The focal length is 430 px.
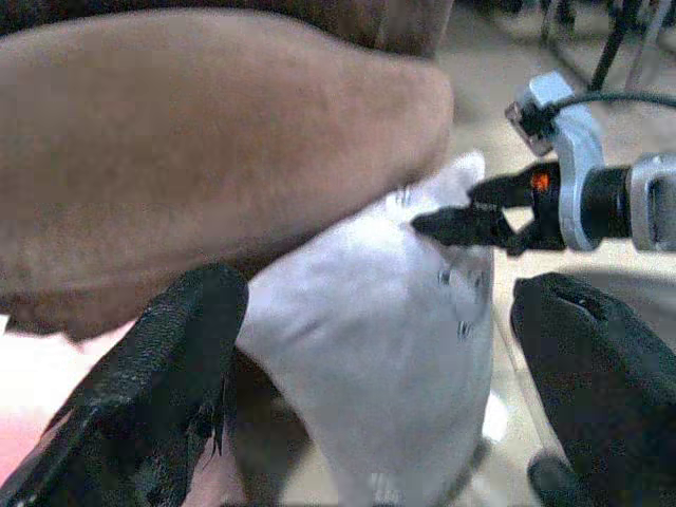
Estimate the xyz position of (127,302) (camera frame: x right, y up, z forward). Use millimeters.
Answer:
(-188, -44, 376)

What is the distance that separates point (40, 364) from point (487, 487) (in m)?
0.583

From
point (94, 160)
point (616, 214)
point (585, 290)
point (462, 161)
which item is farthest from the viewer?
point (462, 161)

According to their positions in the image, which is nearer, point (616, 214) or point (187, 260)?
point (616, 214)

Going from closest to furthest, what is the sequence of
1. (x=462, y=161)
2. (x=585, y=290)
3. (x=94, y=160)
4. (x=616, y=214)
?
(x=585, y=290)
(x=616, y=214)
(x=94, y=160)
(x=462, y=161)

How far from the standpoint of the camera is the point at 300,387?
0.369m

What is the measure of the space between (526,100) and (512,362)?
55.5 centimetres

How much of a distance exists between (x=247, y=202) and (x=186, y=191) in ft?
0.168

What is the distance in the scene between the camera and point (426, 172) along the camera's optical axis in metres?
0.477

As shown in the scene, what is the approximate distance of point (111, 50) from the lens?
0.371 m

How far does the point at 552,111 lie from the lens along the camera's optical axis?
0.871ft

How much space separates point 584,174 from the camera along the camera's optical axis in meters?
0.273

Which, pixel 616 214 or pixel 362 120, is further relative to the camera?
pixel 362 120

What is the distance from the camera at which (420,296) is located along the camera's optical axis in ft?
1.245

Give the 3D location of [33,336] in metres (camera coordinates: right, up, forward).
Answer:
(-0.265, -0.072, 0.367)

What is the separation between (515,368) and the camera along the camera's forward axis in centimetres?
71.1

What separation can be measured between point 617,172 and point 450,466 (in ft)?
1.272

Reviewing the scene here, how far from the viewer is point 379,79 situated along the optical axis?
471mm

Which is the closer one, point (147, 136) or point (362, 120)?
point (147, 136)

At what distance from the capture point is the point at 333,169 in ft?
1.328

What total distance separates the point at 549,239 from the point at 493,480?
477 millimetres

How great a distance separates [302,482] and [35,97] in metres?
0.520

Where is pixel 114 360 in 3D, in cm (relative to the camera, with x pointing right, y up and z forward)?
(-3.3, -1.6, 6.3)
